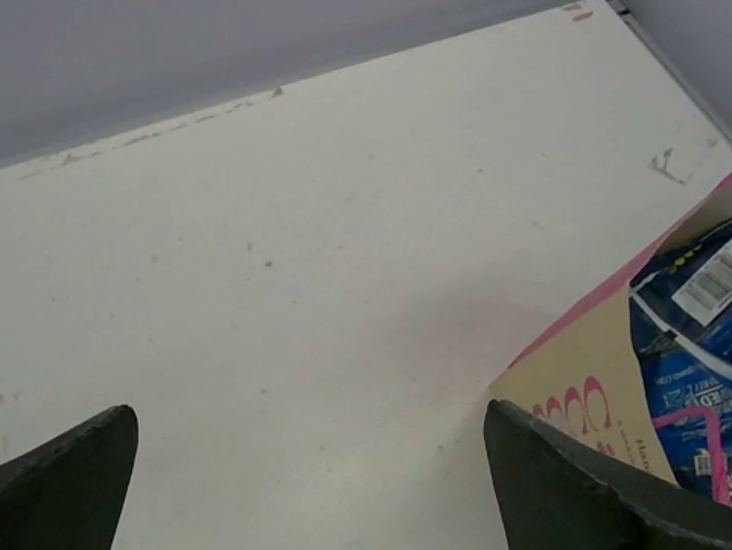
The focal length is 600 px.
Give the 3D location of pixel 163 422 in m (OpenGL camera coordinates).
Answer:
(-0.171, -0.125, -0.487)

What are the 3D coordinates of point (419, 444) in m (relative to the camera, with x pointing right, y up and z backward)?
(0.045, -0.144, -0.499)

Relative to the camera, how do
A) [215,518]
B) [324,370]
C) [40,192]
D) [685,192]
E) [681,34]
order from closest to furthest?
[215,518], [324,370], [40,192], [685,192], [681,34]

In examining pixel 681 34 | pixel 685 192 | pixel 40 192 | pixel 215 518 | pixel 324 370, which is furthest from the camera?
pixel 681 34

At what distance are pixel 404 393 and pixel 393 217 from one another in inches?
7.22

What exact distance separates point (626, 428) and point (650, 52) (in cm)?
59.6

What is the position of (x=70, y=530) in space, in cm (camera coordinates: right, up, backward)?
(-5.5, -4.7, -10.4)

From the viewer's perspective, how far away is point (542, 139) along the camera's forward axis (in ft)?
2.193

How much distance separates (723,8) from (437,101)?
353mm

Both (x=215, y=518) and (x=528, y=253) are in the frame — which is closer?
(x=215, y=518)

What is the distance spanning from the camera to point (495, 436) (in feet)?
0.454

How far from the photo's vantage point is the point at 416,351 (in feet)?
1.767

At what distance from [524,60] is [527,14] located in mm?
91

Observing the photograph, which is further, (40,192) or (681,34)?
(681,34)

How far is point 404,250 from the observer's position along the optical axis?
58.7 centimetres

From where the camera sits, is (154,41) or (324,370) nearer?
(324,370)

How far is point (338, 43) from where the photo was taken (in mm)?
699

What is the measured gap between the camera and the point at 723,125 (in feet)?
2.313

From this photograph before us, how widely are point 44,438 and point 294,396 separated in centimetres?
21.0

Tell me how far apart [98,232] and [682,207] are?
0.599m

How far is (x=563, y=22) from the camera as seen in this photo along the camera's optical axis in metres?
0.761

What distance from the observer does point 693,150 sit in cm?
68.1

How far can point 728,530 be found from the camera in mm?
69
